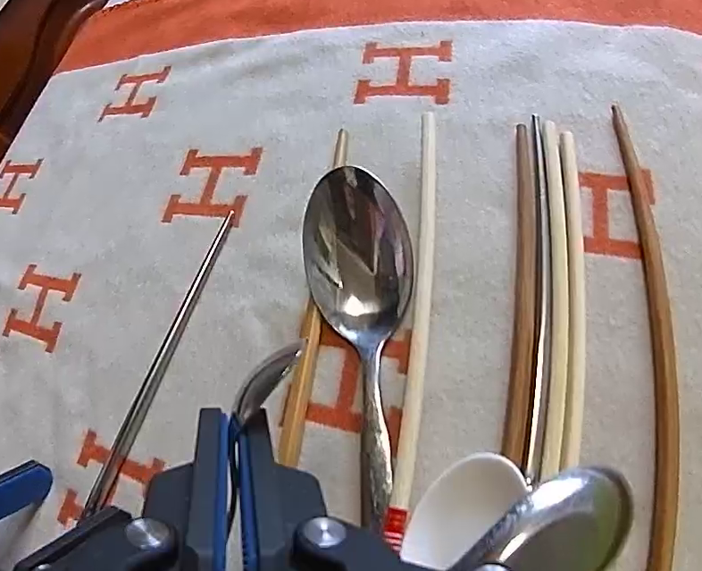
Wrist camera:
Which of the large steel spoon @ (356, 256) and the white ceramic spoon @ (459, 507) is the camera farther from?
large steel spoon

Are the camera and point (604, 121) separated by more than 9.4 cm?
yes

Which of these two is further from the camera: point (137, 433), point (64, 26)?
point (64, 26)

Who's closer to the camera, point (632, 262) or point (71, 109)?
point (632, 262)

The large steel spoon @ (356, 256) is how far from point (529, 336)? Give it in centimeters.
6.6

